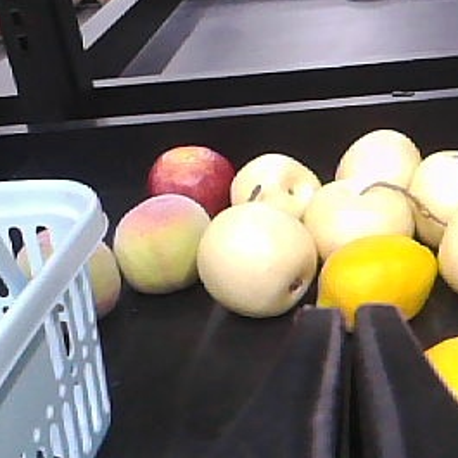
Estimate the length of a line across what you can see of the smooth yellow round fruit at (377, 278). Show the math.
Actual size ≈ 8.3 cm
Edge pixels: (318, 288), (436, 270)
Size in the image = √((436 − 318)² + (288 − 270)²) = 119 px
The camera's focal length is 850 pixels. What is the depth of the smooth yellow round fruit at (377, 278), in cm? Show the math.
Depth = focal length × actual size / size in the image = 850 × 8.3 / 119 = 59.3 cm
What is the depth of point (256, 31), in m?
1.340
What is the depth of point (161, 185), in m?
0.730
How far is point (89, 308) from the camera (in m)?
0.482
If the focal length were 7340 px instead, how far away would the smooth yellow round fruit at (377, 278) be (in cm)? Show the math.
Depth = focal length × actual size / size in the image = 7340 × 8.3 / 119 = 511.9 cm
